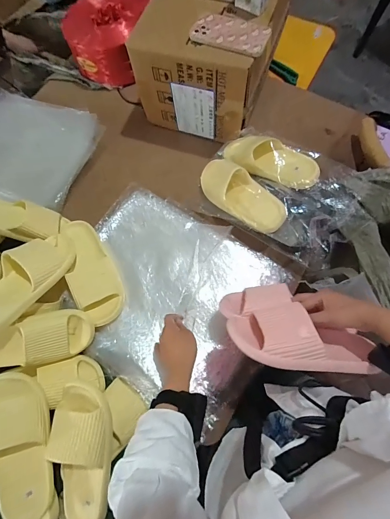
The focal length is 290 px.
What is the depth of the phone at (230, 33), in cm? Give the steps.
Opposite edges: (193, 24), (267, 43)
Physical span across the view ≈ 15.9 cm
Apparent span = sqrt((267 - 193)^2 + (43 - 24)^2) = 76 px
Depth = focal length * physical span / apparent span = 290 * 15.9 / 76 = 60.7 cm
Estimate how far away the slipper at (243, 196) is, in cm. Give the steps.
Opposite edges: (203, 169), (283, 223)
Physical span across the view ≈ 23.2 cm
Apparent span = sqrt((283 - 203)^2 + (223 - 169)^2) = 97 px
Depth = focal length * physical span / apparent span = 290 * 23.2 / 97 = 69.4 cm
